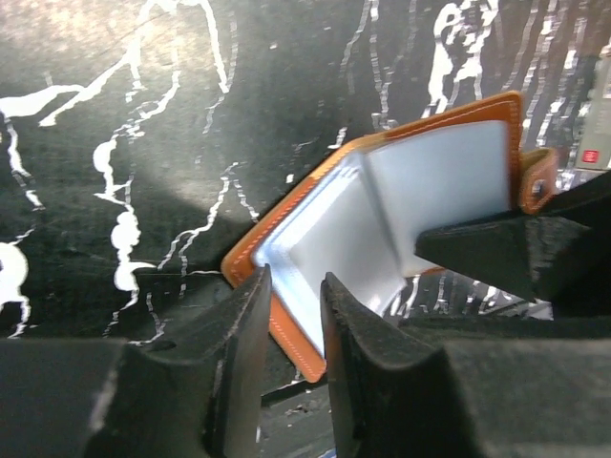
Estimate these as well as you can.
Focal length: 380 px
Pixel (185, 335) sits 8.2 cm from the camera.
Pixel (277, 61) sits 14.3 cm from the camera.
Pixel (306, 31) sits 14.8 cm from the camera.
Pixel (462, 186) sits 18.0 cm from the camera.
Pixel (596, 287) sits 17.4 cm from the camera.
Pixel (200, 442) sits 6.1 cm from the camera.
